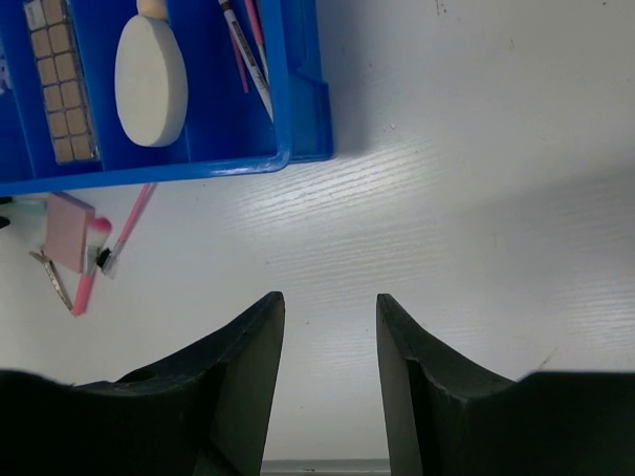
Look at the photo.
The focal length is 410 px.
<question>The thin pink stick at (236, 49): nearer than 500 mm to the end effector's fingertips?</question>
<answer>Yes.</answer>
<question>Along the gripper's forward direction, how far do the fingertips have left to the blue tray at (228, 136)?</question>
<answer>Around 0.190 m.</answer>
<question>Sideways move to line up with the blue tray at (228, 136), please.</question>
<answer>Left 0.085 m.</answer>
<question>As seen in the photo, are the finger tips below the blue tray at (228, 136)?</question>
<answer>Yes.</answer>
